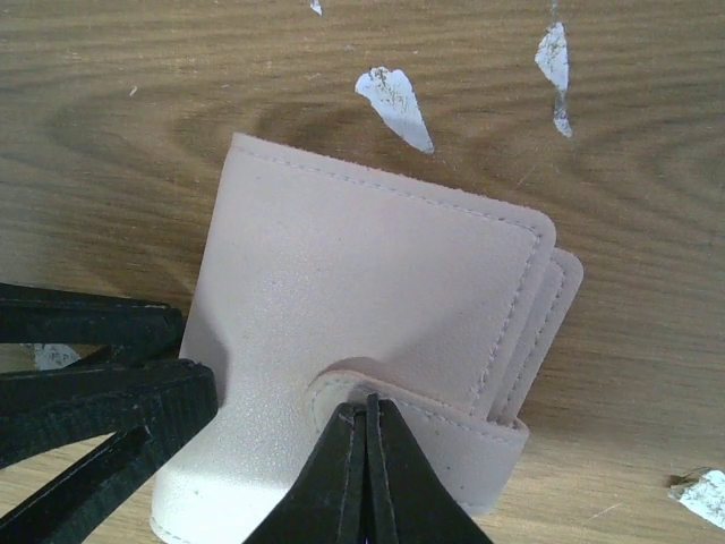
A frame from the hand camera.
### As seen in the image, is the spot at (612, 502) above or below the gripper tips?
Below.

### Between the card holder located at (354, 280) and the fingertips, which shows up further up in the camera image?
The card holder located at (354, 280).

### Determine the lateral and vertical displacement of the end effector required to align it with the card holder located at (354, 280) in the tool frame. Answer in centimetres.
Left: 0.3 cm, up: 3.0 cm.

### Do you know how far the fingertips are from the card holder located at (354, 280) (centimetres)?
About 3.2 cm.

